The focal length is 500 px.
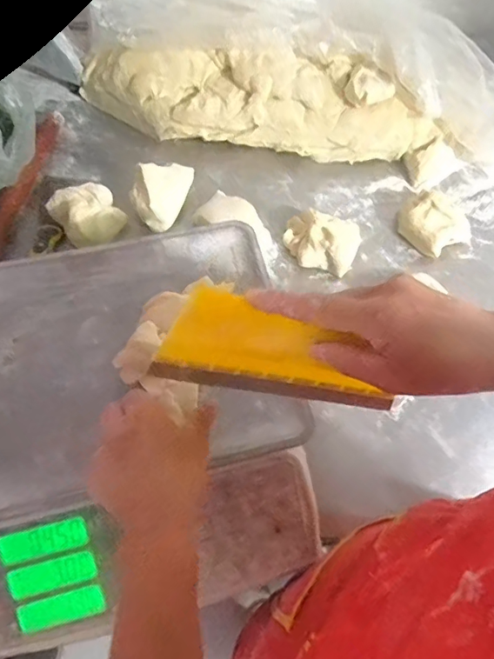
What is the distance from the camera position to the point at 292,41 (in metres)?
0.662

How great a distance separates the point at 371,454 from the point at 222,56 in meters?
0.536

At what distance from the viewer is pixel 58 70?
0.717 meters

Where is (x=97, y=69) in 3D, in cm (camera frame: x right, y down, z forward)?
(-20.8, -36.4, 69.9)

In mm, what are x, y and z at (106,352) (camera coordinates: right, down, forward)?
(-132, 22, 471)

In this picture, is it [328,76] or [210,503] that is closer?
[210,503]

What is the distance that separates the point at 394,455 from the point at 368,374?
270 mm

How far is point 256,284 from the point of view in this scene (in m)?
0.503

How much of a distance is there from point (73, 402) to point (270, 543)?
0.220m

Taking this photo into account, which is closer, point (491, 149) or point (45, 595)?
point (45, 595)

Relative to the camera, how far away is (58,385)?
0.455 metres

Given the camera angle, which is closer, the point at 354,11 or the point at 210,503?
the point at 210,503

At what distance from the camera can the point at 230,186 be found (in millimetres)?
687

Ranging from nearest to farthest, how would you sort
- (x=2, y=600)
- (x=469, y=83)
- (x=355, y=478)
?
1. (x=2, y=600)
2. (x=355, y=478)
3. (x=469, y=83)

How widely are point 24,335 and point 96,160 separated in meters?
0.324

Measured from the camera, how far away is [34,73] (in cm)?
73.0

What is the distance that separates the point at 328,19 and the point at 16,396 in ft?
1.924

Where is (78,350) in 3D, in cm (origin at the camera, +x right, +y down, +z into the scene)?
(-15.8, 2.0, 47.1)

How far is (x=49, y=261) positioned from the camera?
1.635ft

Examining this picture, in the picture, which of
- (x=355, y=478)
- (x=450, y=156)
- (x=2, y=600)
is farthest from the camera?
(x=450, y=156)

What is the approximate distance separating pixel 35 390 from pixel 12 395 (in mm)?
20

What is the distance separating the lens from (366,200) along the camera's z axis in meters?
0.682

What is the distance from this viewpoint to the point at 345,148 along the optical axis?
0.691 meters
